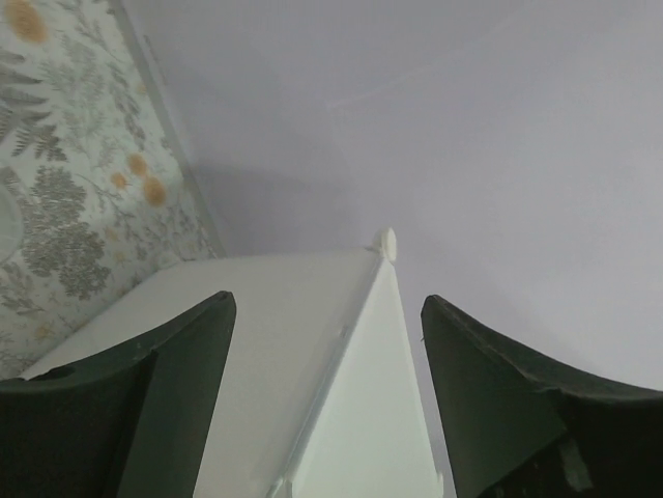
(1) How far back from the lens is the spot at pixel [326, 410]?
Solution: Its depth is about 24 cm.
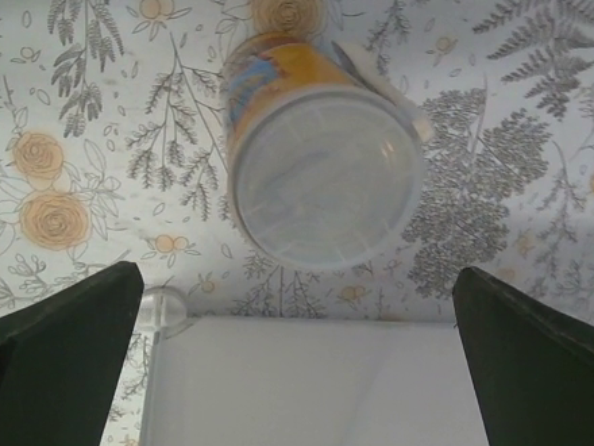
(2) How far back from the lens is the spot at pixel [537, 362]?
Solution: Its depth is about 10 cm.
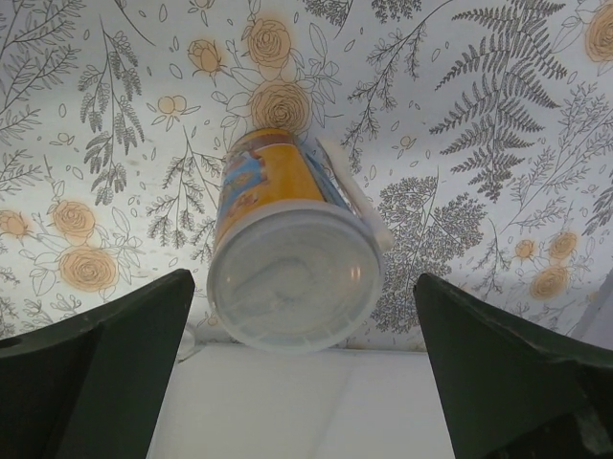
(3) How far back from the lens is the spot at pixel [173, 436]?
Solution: Its depth is about 25 cm.
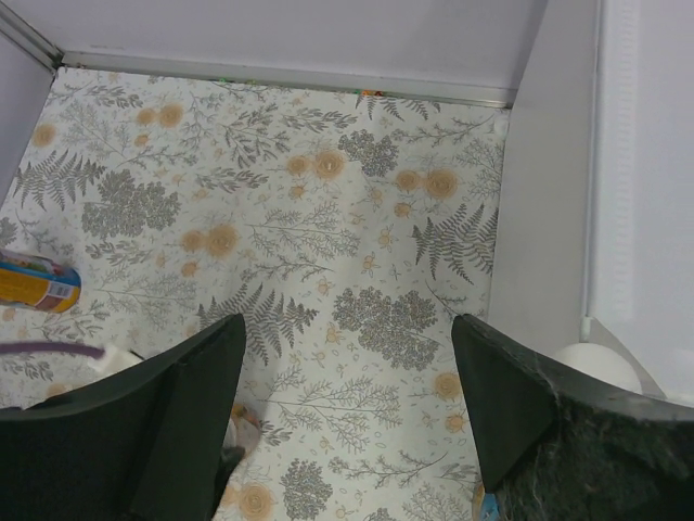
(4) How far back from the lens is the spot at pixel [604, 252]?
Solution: Its depth is about 17 cm.
